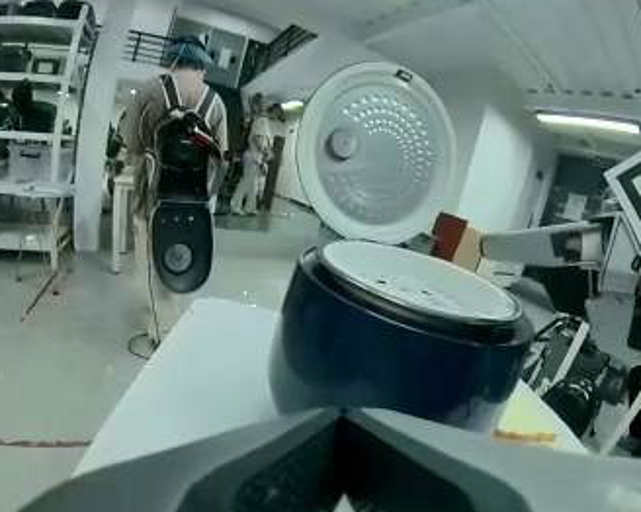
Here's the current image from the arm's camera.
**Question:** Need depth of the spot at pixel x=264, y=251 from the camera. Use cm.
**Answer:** 361.6

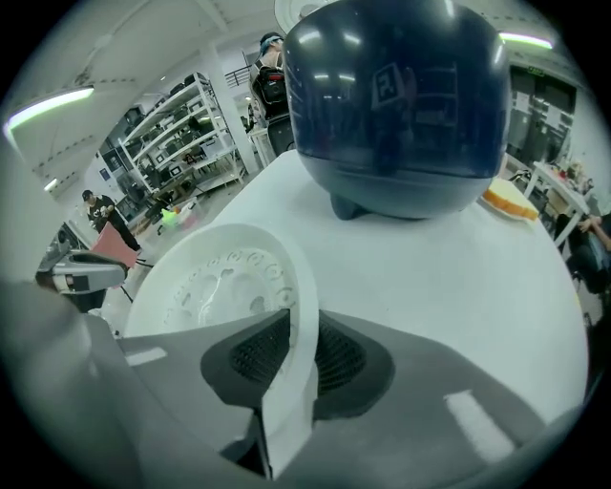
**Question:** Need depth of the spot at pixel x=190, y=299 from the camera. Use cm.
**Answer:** 14.2

